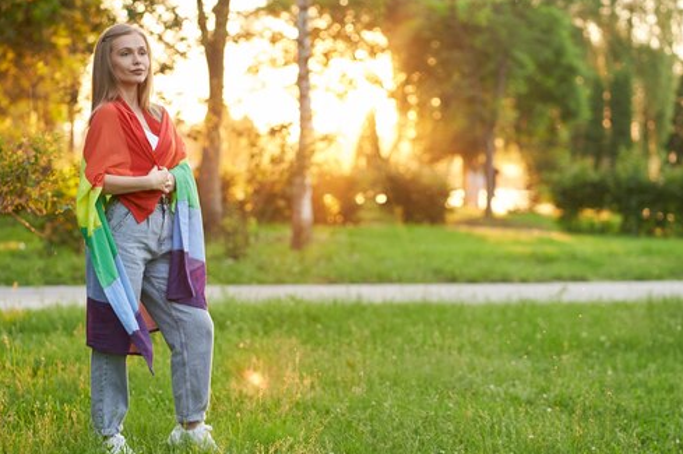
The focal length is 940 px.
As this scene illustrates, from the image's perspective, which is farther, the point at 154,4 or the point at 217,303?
the point at 154,4

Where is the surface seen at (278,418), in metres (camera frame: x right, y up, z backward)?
(-0.35, -1.05, -5.13)

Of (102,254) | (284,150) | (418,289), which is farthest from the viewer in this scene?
(284,150)

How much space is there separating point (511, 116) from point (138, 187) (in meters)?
30.6

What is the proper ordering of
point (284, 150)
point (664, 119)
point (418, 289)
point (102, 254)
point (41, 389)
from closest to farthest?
point (102, 254) < point (41, 389) < point (418, 289) < point (284, 150) < point (664, 119)

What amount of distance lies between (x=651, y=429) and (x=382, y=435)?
5.14 feet

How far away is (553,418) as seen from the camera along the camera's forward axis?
17.3 ft

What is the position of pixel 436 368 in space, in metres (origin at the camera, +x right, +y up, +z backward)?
(0.66, -0.99, -6.57)

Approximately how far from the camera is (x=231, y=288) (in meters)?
10.8

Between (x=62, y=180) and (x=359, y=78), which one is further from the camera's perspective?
(x=359, y=78)

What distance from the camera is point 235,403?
5.41m

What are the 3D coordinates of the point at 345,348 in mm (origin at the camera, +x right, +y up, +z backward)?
(31, -927, -7147)

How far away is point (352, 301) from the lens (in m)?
9.23

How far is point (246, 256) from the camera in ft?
43.7

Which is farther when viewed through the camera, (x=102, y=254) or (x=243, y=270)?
(x=243, y=270)

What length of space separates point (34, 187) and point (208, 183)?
973 cm

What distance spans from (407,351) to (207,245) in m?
7.98

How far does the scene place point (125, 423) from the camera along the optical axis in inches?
196

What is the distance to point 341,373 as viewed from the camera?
246 inches

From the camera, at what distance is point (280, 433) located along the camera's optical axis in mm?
4803

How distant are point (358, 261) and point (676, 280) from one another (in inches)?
171

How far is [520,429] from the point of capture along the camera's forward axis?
5.03 meters

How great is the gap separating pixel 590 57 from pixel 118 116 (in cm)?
3762
